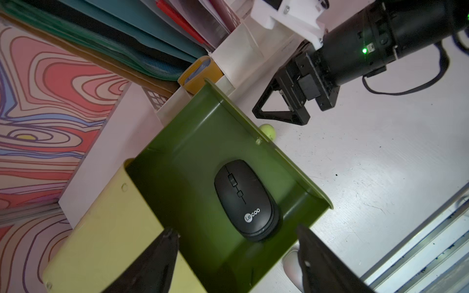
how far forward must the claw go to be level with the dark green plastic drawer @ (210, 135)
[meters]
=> Projected onto the approach axis, the distance from the fingertips to the dark green plastic drawer @ (210, 135) comes to 0.164 meters.
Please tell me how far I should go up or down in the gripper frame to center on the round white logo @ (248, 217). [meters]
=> The up/down move of the end effector in its own frame that lines it up with the round white logo @ (248, 217) is 0.069 meters down.
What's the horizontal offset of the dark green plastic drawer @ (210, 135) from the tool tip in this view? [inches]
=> To line the gripper up with the dark green plastic drawer @ (210, 135), it needs to move 1.4 inches to the left.
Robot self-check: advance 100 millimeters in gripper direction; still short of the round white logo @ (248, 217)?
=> no
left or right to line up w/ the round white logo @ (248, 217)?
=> Relative to my fingers, the round white logo @ (248, 217) is on my right.
